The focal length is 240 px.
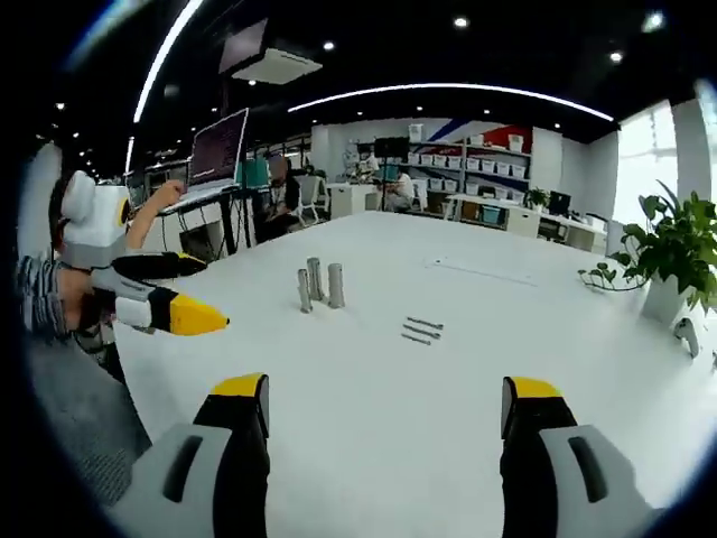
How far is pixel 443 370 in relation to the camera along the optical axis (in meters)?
0.23

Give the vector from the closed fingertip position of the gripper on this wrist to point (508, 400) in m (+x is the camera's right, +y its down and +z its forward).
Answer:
(0.078, 0.015, -0.014)

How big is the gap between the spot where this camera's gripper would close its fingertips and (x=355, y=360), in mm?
134

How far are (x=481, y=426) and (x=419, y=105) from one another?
202.46 inches

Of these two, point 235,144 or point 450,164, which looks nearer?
point 235,144

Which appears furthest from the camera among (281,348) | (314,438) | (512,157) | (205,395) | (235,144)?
(512,157)

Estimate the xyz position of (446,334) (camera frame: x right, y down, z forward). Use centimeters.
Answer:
(9.2, 7.6, 28.1)

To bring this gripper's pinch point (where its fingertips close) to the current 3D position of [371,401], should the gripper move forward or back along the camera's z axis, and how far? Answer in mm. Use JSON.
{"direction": "forward", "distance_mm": 77}

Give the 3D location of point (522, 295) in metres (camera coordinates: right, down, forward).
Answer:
(0.252, 0.036, 0.342)

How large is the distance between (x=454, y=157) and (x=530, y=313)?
4.16m

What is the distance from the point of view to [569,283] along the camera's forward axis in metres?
0.36

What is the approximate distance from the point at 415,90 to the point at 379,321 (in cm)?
517.3

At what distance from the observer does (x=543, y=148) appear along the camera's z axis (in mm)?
3250

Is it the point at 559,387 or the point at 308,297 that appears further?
the point at 308,297

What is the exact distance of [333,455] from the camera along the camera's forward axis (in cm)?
15.1

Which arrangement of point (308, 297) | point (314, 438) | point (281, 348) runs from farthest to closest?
point (308, 297) → point (281, 348) → point (314, 438)

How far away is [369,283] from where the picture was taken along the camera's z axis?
40.7 cm

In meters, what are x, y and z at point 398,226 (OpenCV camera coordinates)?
(0.077, -0.142, 0.708)

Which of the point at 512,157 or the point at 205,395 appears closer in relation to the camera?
the point at 205,395

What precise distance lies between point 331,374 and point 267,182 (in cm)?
180.8

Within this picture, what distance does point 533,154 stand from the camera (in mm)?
3364

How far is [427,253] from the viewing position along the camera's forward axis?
0.51 metres

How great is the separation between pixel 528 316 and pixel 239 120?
82.5cm

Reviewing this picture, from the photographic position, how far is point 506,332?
0.27m

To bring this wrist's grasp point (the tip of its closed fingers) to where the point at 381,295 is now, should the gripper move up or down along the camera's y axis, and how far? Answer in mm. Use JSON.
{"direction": "up", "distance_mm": 28}

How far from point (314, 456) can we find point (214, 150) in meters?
0.82

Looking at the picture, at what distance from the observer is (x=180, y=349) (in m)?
0.25
